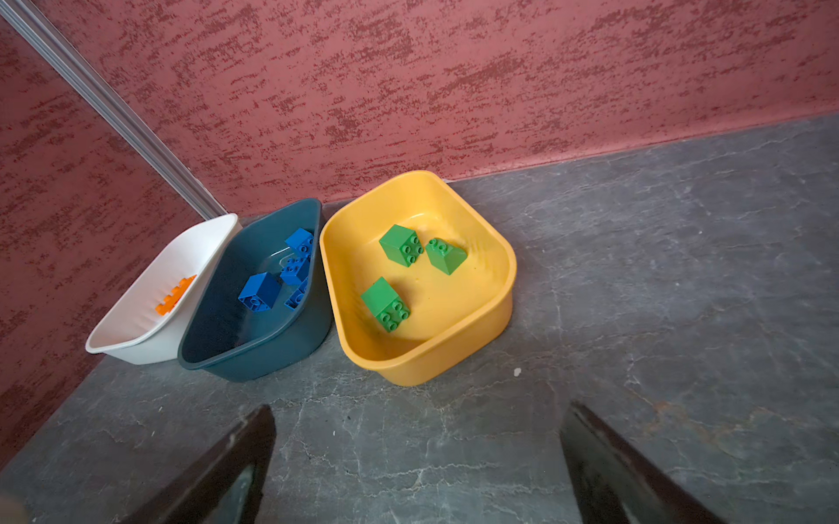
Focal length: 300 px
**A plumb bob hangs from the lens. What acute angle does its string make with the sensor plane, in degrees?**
43

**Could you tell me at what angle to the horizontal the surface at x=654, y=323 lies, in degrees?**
0

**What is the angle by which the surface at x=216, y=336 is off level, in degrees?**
84

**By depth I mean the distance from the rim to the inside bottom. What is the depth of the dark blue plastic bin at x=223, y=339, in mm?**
64

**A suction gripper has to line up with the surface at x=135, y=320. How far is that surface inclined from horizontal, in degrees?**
87

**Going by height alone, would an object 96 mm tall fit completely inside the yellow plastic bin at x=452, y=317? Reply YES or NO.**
NO

